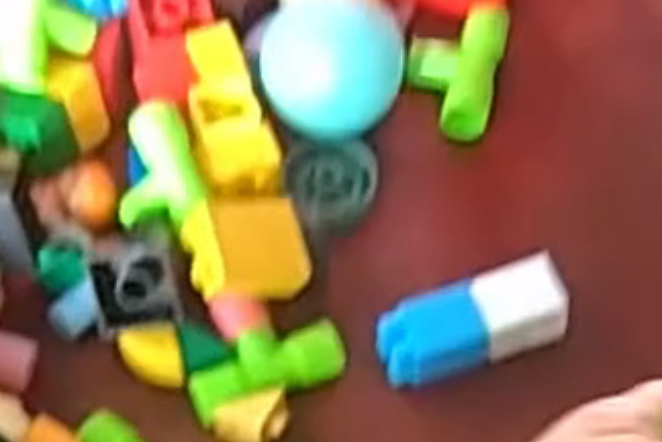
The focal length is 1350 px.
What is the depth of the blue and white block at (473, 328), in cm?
50.4
